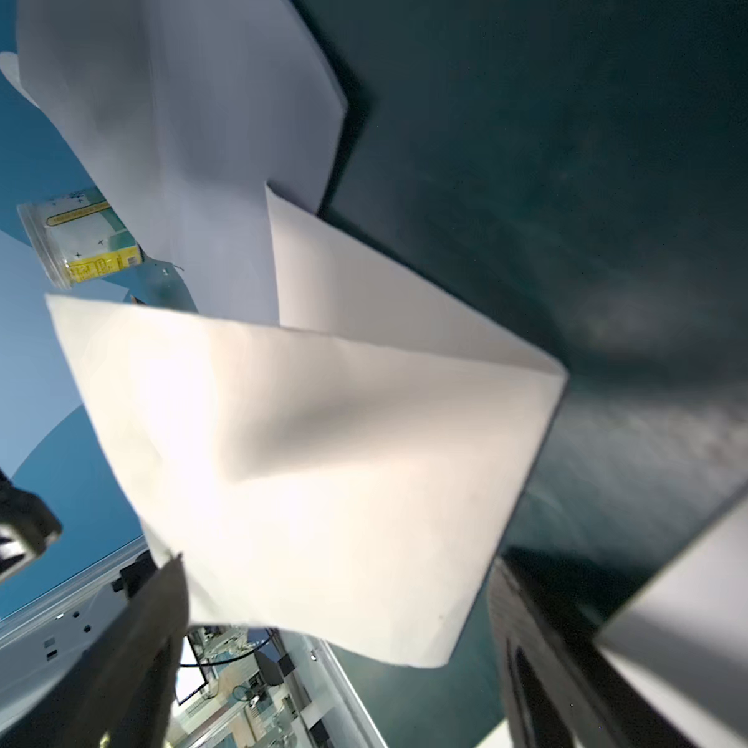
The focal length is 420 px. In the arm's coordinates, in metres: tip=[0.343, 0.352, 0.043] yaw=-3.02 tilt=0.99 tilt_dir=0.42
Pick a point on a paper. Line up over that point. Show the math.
Paper: pixel (385, 494)
Going straight down, the gripper lands at: (403, 535)
Error right in the picture ≈ -0.007 m
Error up in the picture ≈ 0.010 m
Picture right, in the arm's axes = (cos(yaw), sin(yaw)) = (cos(-3.02), sin(-3.02)) = (-0.993, -0.121)
Picture up, in the arm's axes = (-sin(yaw), cos(yaw)) = (0.121, -0.993)
Move = error right × picture right + error up × picture up = -0.007 × (-0.993, -0.121) + 0.010 × (0.121, -0.993) = (0.008, -0.009) m
Target = tip + move = (0.343, 0.352) + (0.008, -0.009) = (0.351, 0.343) m
Length of the move = √(0.008² + (-0.009)²) = 0.012 m
Lined up to begin with (within 0.02 m)? 0.012 < 0.02, so yes
